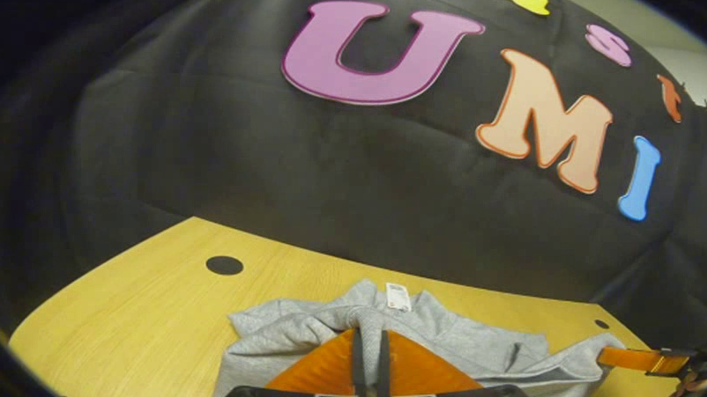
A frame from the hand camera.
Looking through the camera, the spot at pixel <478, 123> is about 48.7 centimeters away.
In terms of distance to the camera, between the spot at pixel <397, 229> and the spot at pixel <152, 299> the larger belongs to the spot at pixel <397, 229>.
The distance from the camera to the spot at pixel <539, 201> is 51.6 centimeters.
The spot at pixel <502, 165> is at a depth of 50.2 centimeters.
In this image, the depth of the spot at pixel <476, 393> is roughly 6.0 centimeters.
